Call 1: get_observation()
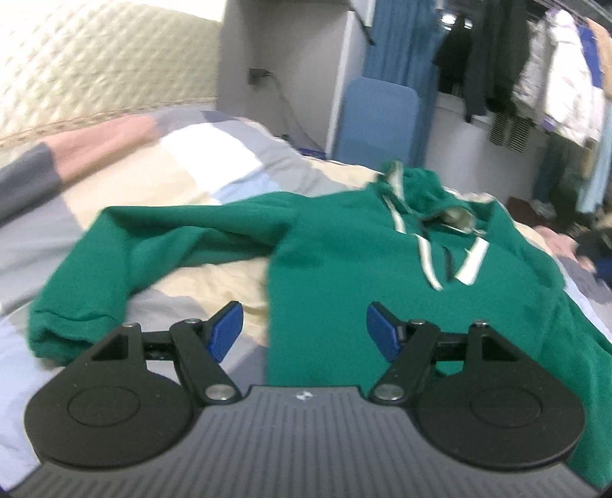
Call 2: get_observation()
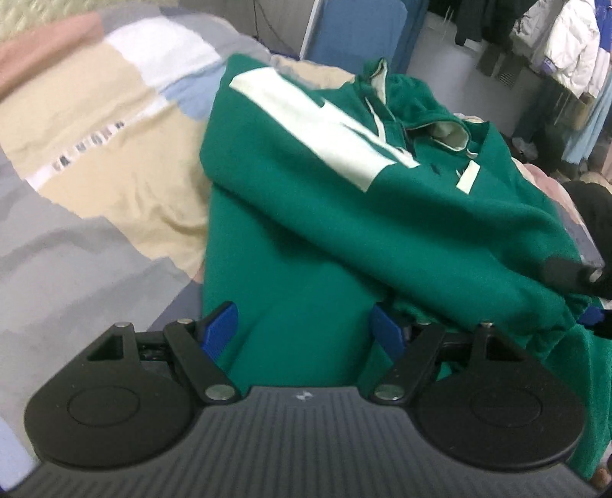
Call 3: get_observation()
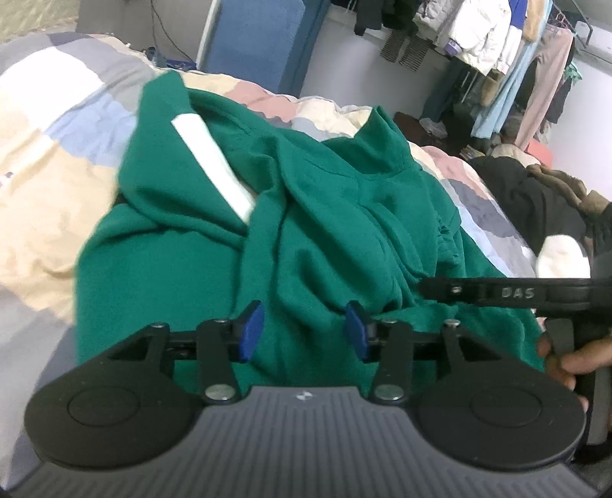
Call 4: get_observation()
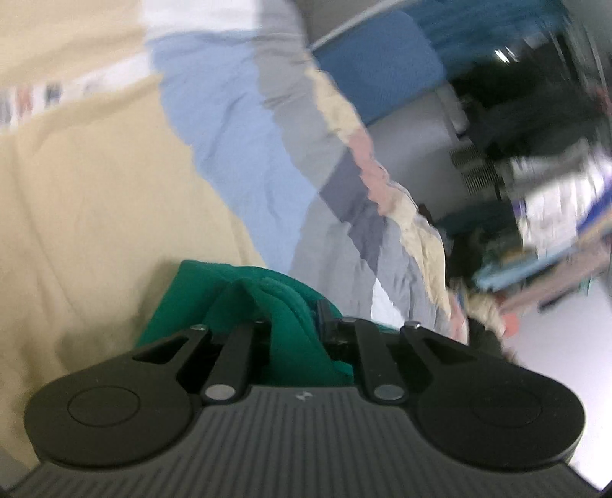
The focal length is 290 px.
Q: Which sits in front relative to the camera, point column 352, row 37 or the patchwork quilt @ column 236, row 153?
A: The nearer one is the patchwork quilt @ column 236, row 153.
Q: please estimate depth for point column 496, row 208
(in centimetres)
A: Roughly 208.9 cm from the viewpoint.
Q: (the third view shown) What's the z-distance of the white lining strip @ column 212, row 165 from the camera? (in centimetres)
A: It's about 25.5 cm away.
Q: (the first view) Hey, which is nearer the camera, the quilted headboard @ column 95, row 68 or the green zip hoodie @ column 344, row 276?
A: The green zip hoodie is the nearer one.
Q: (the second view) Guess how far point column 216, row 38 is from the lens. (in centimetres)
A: Somewhere near 46.1 cm.
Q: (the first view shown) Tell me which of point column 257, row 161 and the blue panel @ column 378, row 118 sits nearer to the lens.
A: Point column 257, row 161, by the look of it.
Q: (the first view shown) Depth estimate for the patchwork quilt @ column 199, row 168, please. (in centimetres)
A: 50.8 cm or so.
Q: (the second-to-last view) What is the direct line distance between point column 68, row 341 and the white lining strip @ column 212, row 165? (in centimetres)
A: About 20.3 cm.
